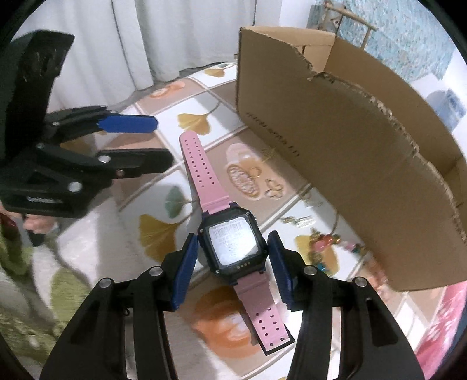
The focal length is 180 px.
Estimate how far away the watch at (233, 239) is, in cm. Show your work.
True span: about 3.8 cm
Edges: (204, 252), (259, 229)
Span in pixels = sqrt((259 - 204)^2 + (252 - 229)^2) = 60 px
Depth = focal length * true span / span in pixels = 180 * 3.8 / 60 = 11.4 cm
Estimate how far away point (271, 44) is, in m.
0.084
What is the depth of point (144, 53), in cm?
75.2
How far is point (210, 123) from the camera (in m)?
0.190
